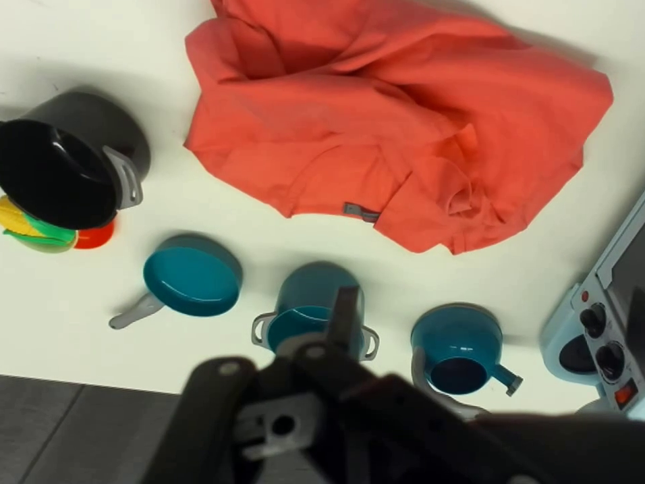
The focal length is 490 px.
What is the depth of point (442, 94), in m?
0.47
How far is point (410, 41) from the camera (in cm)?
43.0
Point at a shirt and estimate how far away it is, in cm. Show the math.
Position in the image: (393, 112)
Edges: (191, 65), (577, 171)
Apparent size = sqrt((577 - 191)^2 + (171 - 65)^2) = 400 px
Actual size ≈ 37.9 cm
Depth = focal length * actual size / apparent size = 490 * 37.9 / 400 = 46.4 cm
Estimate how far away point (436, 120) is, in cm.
45.3
